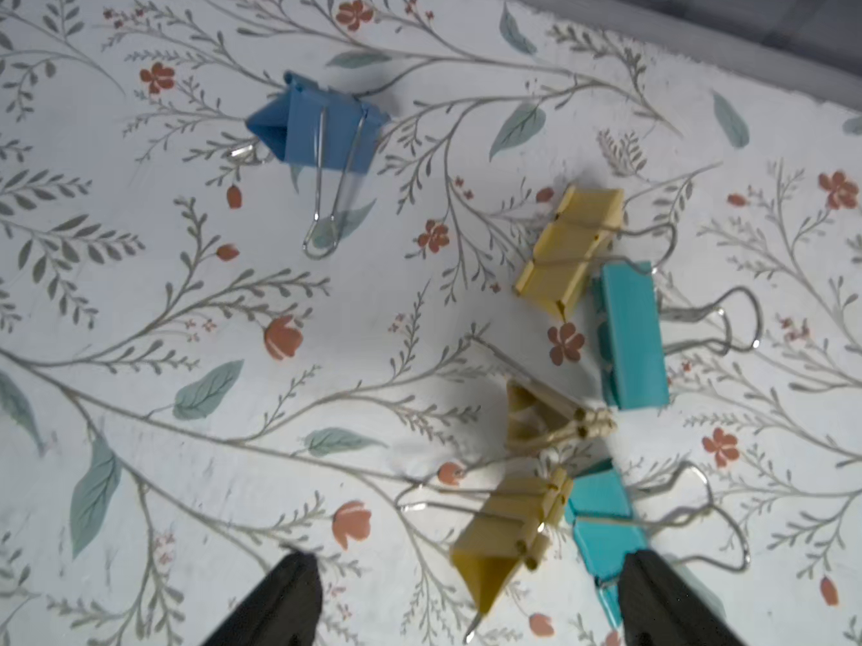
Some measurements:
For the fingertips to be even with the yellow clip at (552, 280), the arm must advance 9.7cm.
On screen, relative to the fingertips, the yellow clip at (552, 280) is higher.
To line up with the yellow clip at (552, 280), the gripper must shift right.
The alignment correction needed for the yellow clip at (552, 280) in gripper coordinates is 3.5cm to the right and 2.6cm up.
